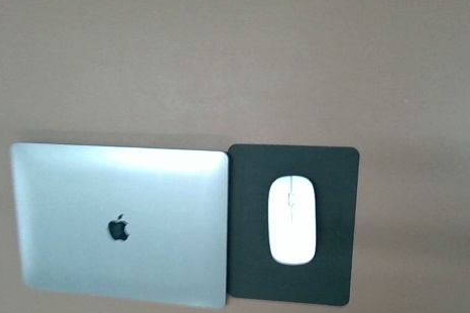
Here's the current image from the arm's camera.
narrower than 5 inches, the white mouse @ (x=292, y=201)? (Y/N)
Y
What's the range from the camera to the white mouse @ (x=292, y=201)? In inches, please. Leave out the unit.
18.9
How long is it, the white mouse @ (x=292, y=201)? In inches, please. Leave out the unit.
4.4
